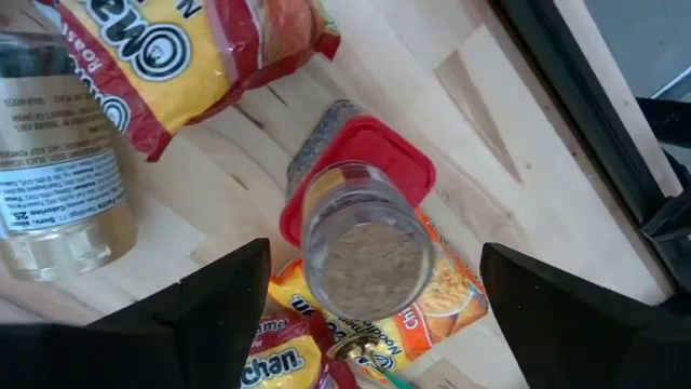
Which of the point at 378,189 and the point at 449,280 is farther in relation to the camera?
the point at 449,280

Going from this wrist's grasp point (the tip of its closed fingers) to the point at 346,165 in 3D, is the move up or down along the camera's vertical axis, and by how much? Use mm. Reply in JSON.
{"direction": "up", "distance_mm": 30}

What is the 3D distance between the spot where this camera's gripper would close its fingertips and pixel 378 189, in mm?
21

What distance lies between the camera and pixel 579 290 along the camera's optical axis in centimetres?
7.2

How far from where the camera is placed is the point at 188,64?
0.13 metres

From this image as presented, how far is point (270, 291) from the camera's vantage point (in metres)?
0.24

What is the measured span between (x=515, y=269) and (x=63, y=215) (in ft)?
0.64

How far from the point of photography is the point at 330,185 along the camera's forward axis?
123mm

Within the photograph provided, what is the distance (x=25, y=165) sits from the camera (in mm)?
153

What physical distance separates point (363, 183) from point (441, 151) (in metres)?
0.13

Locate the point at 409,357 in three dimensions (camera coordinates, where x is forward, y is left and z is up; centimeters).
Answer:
(25.7, -4.7, -11.9)

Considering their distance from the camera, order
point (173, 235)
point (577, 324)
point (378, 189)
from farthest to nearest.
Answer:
1. point (173, 235)
2. point (378, 189)
3. point (577, 324)

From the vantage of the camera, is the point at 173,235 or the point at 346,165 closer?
the point at 346,165

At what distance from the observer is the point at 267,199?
0.761ft

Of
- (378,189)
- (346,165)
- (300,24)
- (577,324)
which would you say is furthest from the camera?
(300,24)

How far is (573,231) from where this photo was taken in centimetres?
26.9

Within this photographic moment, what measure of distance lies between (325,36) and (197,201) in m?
0.13

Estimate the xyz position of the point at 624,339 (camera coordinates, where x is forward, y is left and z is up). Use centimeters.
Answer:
(5.8, -4.7, -2.4)

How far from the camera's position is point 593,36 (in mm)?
211

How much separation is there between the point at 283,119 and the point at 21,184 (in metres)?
0.13

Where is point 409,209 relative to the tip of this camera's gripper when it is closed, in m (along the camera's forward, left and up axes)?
(0.002, -0.010, 0.014)

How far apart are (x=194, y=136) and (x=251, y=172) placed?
0.04 m

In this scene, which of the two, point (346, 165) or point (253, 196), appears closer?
point (346, 165)

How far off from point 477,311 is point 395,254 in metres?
0.18

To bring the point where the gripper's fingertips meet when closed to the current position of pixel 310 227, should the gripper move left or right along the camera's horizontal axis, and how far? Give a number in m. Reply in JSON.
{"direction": "left", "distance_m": 0.021}

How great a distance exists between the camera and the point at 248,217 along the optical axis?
0.771 feet

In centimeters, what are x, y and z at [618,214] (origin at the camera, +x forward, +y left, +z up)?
(26.7, -21.0, -1.4)
